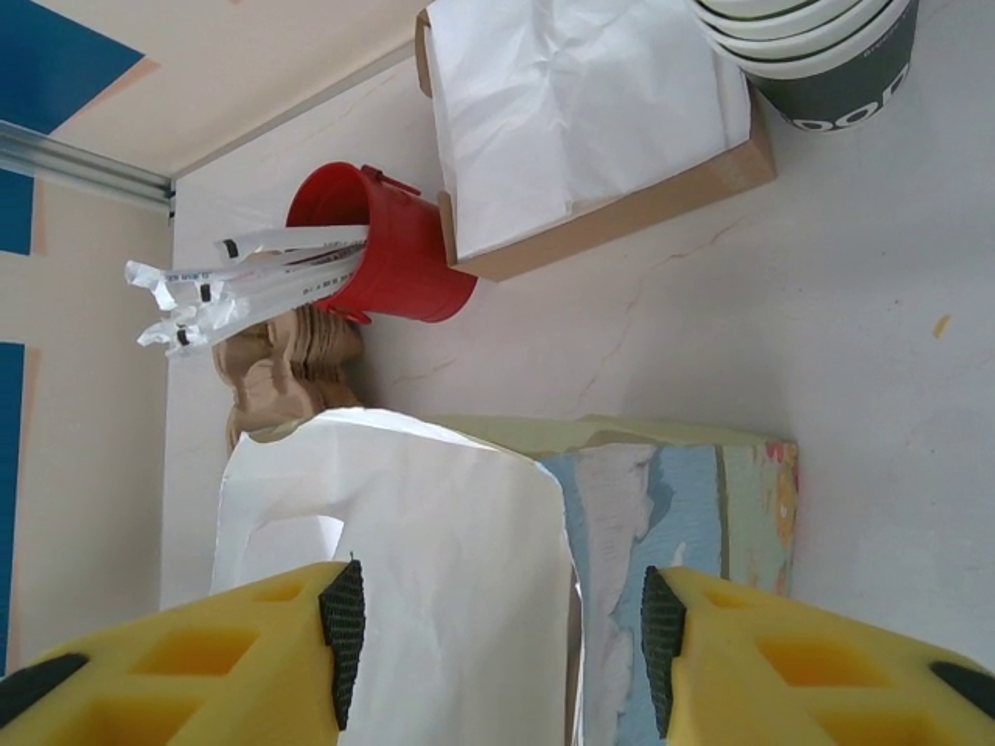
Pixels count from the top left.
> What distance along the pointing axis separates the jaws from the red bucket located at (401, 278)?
0.34 metres
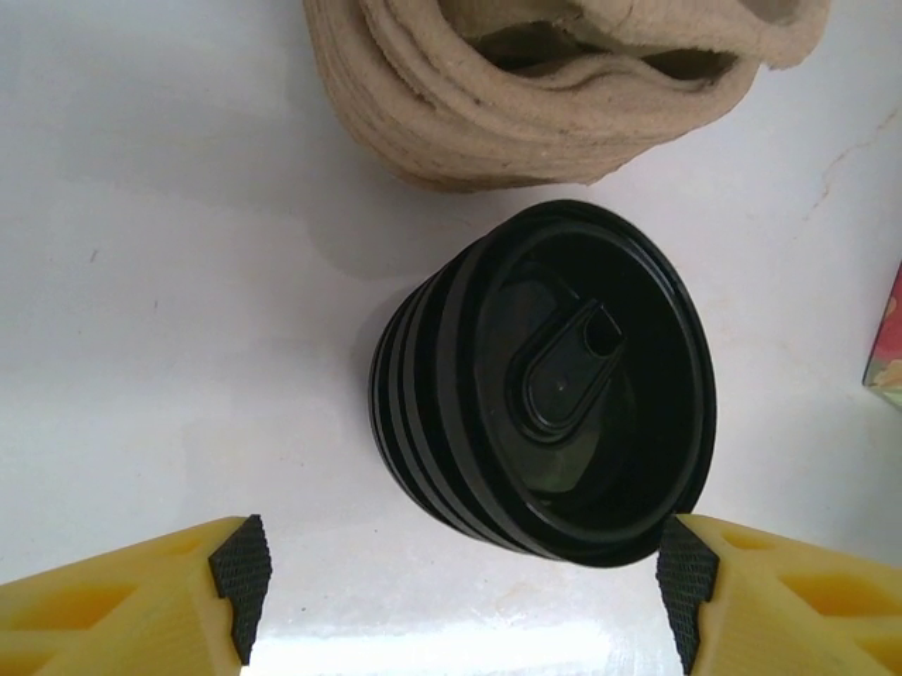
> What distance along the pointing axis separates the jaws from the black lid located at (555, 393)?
0.07 metres
